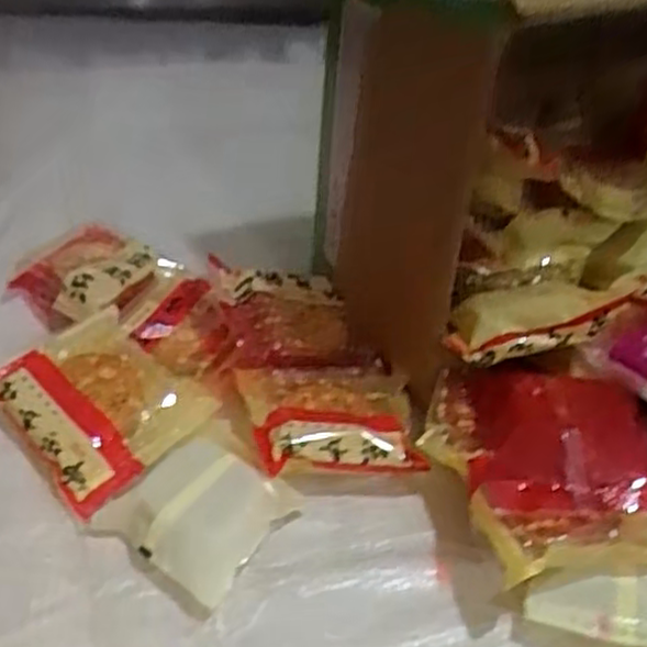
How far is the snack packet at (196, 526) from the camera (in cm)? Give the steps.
Opposite edges: (230, 426), (130, 544)
Actual size ≈ 9.3 cm
Apparent size = √((230 - 130)² + (544 - 426)²) = 155 px
Focal length ≈ 810 px
Depth = focal length × actual size / apparent size = 810 × 9.3 / 155 = 48.6 cm
